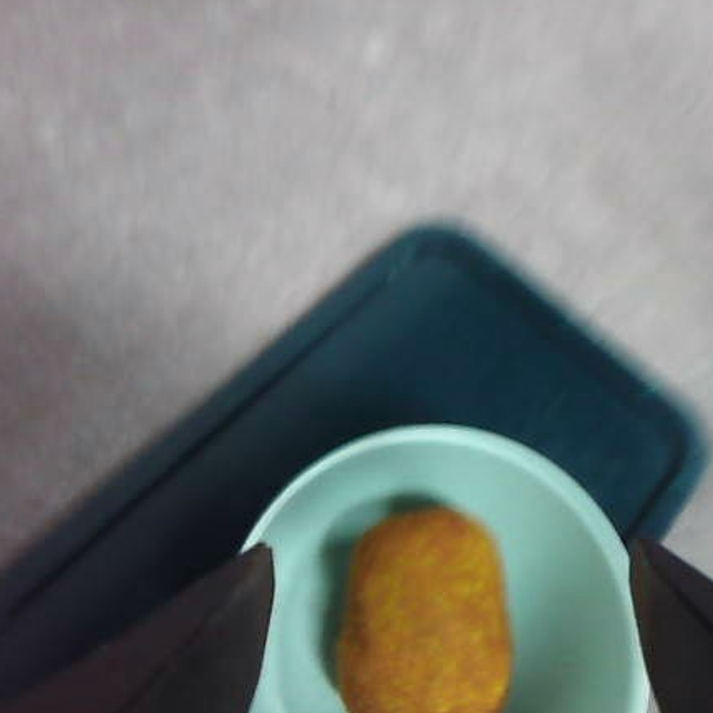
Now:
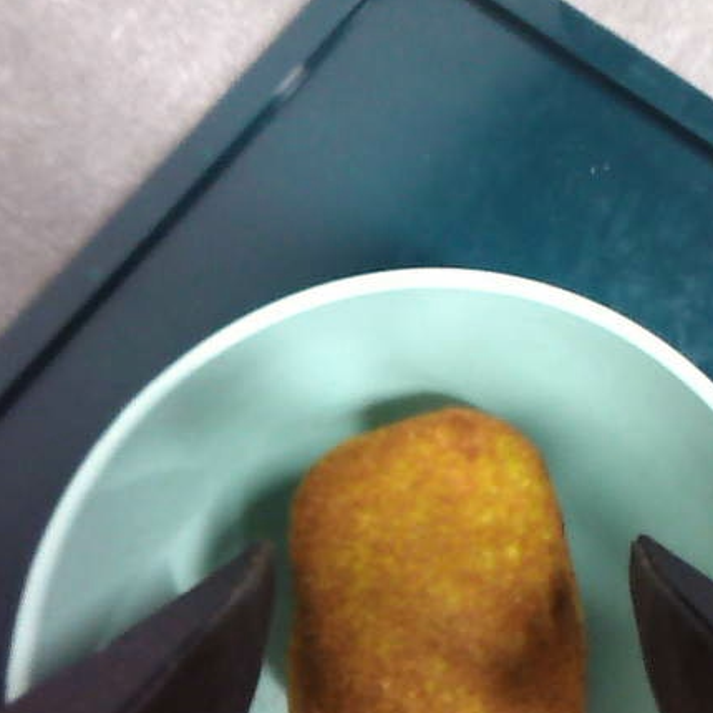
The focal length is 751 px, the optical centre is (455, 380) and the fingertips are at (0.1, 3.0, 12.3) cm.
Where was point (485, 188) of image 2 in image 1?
[470, 379]
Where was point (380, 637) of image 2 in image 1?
[403, 624]
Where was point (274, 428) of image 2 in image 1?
[341, 507]
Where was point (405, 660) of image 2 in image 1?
[416, 638]
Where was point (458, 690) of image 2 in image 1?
[444, 657]
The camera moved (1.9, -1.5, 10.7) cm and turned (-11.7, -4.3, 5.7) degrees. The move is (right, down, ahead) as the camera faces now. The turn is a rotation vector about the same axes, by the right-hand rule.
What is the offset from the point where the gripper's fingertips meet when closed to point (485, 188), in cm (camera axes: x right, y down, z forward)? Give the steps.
Same point in image 1: (470, 379)
Lens distortion: small, but there's too little parallax to triangulate reliably
Depth ≈ 19.1 cm
Right of the camera = (x - centre x) × depth / focal length = (485 - 455) × 19.1 / 751 = 0.8 cm
Down from the camera = (y - centre y) × depth / focal length = (188 - 380) × 19.1 / 751 = -4.9 cm
From the fingertips = (right, down, depth) - fingertips = (0.8, -4.9, 19.1) - (0.1, 3.0, 12.3) = (0.7, -7.9, 6.8) cm
Between the fingers? no
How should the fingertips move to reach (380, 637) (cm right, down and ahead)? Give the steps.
Same point in image 1: (403, 624)
Lens distortion: small
With the camera's turn undone = (403, 624) rotated by (11.7, 4.3, -5.7) degrees = (477, 464)
Parallax in y = 464 - 637 = -173 px
Pixels from centre = 464 - 380 = 84 px
Depth = (focal length × move down - pixels from centre × move ahead) / parallax = (751 × (-1.5) - 84 × 10.7) / (-173) = (-1126.5 - 898.8) / (-173) = -2025.3 / (-173) = 11.7 cm
Right of the camera = (x - centre x) × depth / focal length = (380 - 455) × 11.7 / 751 = -1.2 cm
Down from the camera = (y - centre y) × depth / focal length = (637 - 380) × 11.7 / 751 = 4.0 cm
From the fingertips = (right, down, depth) - fingertips = (-1.2, 4.0, 11.7) - (0.1, 3.0, 12.3) = (-1.3, 1.0, -0.6) cm
Between the fingers? yes
